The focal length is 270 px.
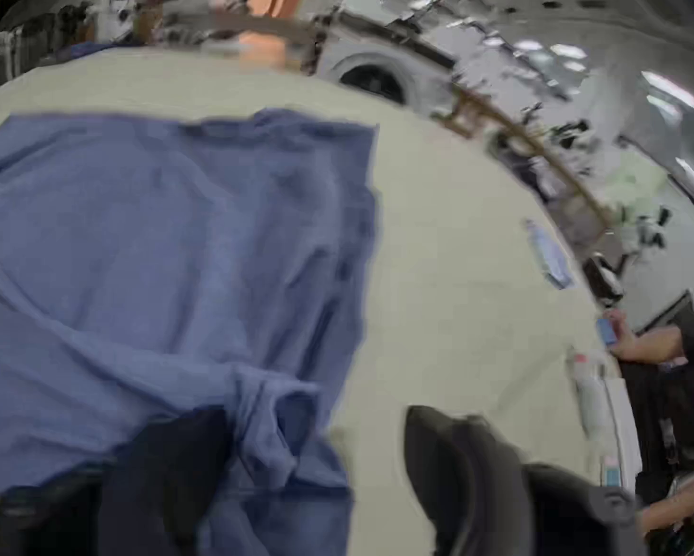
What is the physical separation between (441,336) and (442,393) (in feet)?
0.163

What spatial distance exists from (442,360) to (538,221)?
0.678 m

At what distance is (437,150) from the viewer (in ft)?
1.863

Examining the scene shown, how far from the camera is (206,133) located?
0.236 metres

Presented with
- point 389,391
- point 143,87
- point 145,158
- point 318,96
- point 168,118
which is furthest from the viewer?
point 318,96

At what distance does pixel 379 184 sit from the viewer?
32.7 cm

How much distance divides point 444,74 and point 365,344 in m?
1.332

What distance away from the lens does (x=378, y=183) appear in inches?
12.90

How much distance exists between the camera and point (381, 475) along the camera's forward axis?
0.130 meters

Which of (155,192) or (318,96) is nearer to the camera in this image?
(155,192)

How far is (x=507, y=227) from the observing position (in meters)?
0.456

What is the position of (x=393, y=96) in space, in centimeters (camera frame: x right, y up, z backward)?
(24.4, 86.9, -111.1)

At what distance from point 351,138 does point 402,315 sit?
219mm

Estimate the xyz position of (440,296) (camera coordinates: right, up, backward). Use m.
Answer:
(0.087, -0.016, -0.244)

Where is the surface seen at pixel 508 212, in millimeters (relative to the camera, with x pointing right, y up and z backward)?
(358, 145, -525)

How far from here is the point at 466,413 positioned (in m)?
0.178

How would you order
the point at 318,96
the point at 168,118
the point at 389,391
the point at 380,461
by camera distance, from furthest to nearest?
the point at 318,96 → the point at 168,118 → the point at 389,391 → the point at 380,461

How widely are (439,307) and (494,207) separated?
0.372m

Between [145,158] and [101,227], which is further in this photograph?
[145,158]

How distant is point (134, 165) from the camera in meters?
0.185

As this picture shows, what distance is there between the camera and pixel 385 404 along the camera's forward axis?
159 mm

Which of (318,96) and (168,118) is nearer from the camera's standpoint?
(168,118)

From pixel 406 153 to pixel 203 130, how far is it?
34.7 cm
